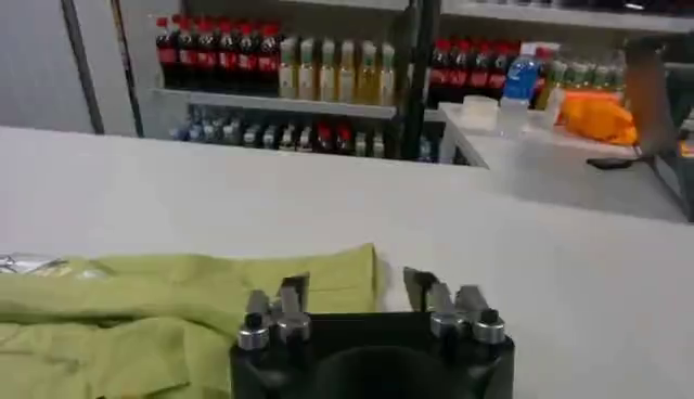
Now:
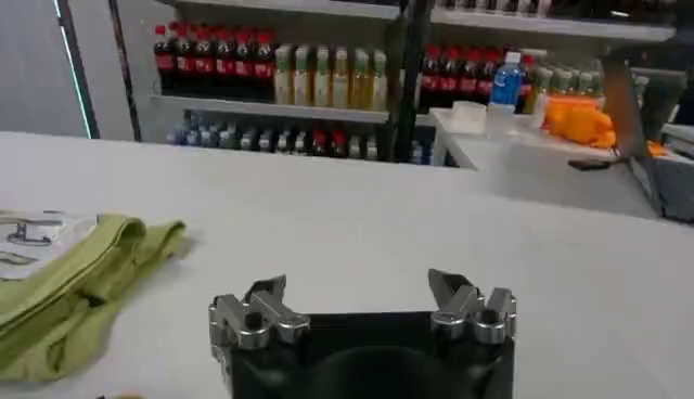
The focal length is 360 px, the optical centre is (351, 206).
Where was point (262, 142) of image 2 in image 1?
[266, 137]
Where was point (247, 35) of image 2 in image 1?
[252, 27]
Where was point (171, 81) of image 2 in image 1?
[174, 75]
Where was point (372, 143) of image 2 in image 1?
[379, 139]
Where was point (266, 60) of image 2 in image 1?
[270, 53]
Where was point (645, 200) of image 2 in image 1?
[672, 202]
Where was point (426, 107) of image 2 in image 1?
[435, 102]
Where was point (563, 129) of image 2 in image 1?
[579, 125]
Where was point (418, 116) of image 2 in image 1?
[426, 111]
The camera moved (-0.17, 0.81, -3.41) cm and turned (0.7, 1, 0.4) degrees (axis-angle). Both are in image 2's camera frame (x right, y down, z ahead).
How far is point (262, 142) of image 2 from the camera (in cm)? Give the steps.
Match in image 1: (266, 137)
Lens distortion: small
Without the rotation = (266, 137) rotated by (-0.7, -1, -0.4) degrees = (259, 142)
Parallax in x = 259 - 262 = -3 px, too small to triangulate
Depth ≈ 142.7 cm
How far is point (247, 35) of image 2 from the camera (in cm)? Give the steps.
Match in image 1: (252, 27)
Lens distortion: small
Without the rotation = (252, 27) rotated by (-0.7, -1, -0.4) degrees = (245, 32)
Parallax in y = 32 - 35 = -3 px, too small to triangulate
Depth ≈ 131.0 cm
